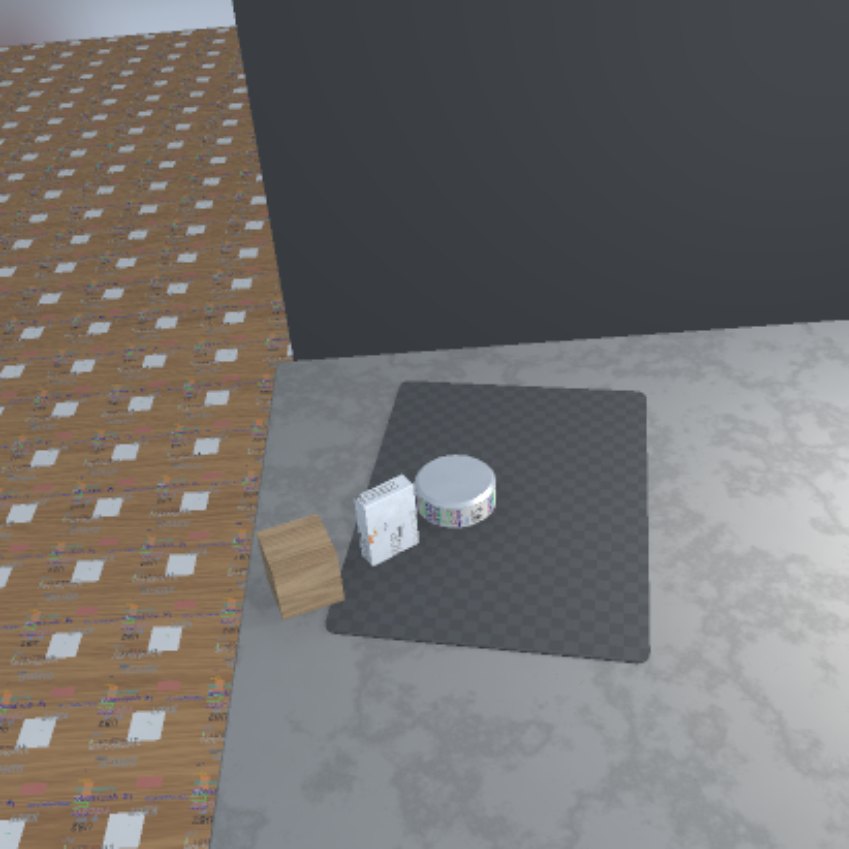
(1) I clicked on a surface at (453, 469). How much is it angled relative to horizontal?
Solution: 0 deg
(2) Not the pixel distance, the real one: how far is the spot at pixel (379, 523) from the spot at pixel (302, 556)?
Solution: 86 millimetres
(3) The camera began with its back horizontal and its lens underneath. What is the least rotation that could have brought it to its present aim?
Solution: 53 deg
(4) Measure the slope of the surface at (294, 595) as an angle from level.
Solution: 90 deg
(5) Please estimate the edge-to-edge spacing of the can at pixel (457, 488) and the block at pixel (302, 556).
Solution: 112 millimetres
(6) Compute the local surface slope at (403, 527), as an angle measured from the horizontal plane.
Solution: 90 deg
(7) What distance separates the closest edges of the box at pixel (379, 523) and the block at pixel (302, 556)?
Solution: 35 millimetres
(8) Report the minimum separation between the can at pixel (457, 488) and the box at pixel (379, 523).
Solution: 24 millimetres
